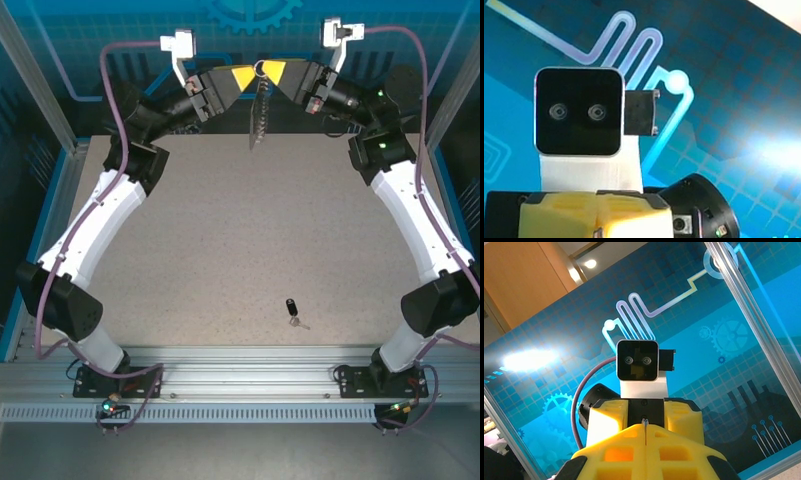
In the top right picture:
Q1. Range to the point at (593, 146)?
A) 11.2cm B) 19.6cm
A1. B

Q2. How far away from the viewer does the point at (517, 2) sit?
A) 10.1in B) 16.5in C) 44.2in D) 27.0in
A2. D

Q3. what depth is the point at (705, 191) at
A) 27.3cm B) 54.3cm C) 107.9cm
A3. A

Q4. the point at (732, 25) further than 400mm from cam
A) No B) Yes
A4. B

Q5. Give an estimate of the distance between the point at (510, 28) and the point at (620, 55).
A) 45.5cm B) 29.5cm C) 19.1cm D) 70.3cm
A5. C

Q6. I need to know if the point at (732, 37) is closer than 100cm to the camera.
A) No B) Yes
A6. B

